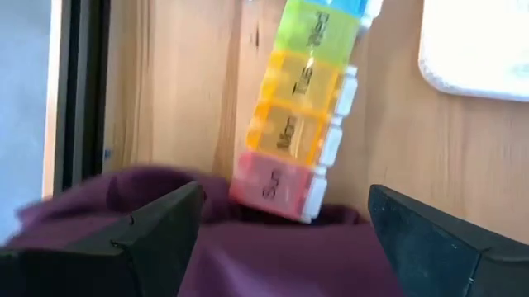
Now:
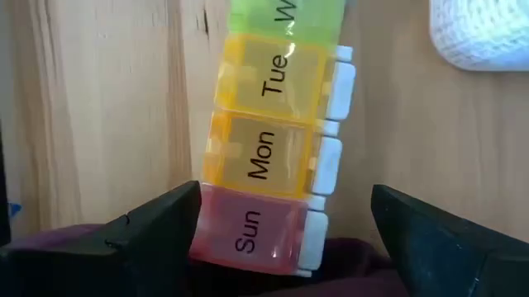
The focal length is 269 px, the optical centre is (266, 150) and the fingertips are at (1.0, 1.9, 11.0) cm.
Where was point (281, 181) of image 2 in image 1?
[298, 152]
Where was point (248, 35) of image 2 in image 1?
[286, 51]
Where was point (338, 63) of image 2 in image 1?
[346, 78]
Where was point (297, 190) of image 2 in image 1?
[308, 160]
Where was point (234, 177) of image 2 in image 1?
[267, 146]
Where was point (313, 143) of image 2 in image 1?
[322, 130]
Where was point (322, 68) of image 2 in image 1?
[335, 79]
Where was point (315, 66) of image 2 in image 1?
[330, 78]
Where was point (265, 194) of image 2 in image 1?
[287, 160]
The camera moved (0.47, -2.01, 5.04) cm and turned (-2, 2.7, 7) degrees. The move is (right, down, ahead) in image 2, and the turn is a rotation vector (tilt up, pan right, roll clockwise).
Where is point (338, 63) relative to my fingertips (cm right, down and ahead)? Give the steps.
In image 1: (346, 78)
Lens distortion: small
Without the rotation = (346, 78) rotated by (2, -2.7, -7) degrees = (323, 60)
Shift in x = 323 - 338 = -15 px
Pixels from centre = 323 - 266 = 57 px
Depth = (focal length * move right - pixels from centre * move ahead) / shift = (269 * 0.47 - 57 * 5.04) / (-15) = (126.43 - 287.28) / (-15) = -160.85 / (-15) = 10.7 cm
Right of the camera = (x - centre x) * depth / focal length = (338 - 266) * 10.7 / 269 = 2.9 cm
Down from the camera = (y - centre y) * depth / focal length = (63 - 150) * 10.7 / 269 = -3.5 cm
From the fingertips = (right, down, depth) - fingertips = (2.9, -3.5, 10.7) - (1.0, 1.9, 11.0) = (1.9, -5.4, -0.3) cm
Between the fingers? no
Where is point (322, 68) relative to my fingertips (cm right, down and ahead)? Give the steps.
In image 1: (335, 79)
Lens distortion: small
Without the rotation = (335, 79) rotated by (2, -2.7, -7) degrees = (313, 63)
Shift in x = 313 - 322 = -9 px, too small to triangulate
Depth by eye: about 10.3 cm
Right of the camera = (x - centre x) * depth / focal length = (322 - 266) * 10.3 / 269 = 2.1 cm
Down from the camera = (y - centre y) * depth / focal length = (68 - 150) * 10.3 / 269 = -3.1 cm
From the fingertips = (right, down, depth) - fingertips = (2.1, -3.1, 10.3) - (1.0, 1.9, 11.0) = (1.1, -5.0, -0.7) cm
Between the fingers? no
